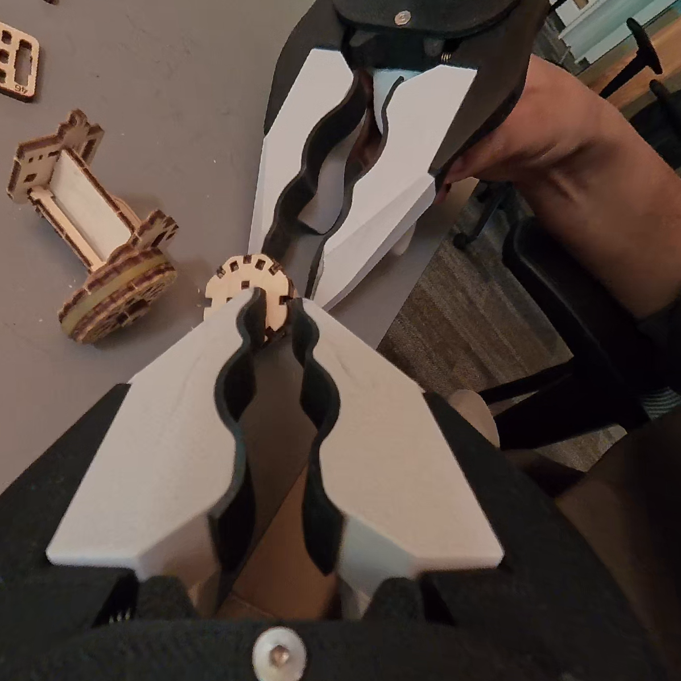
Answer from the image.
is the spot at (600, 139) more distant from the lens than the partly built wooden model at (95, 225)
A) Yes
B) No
A) Yes
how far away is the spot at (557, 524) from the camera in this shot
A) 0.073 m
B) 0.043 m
A) 0.073 m
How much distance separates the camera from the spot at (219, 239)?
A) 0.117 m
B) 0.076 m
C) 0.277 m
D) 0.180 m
D) 0.180 m
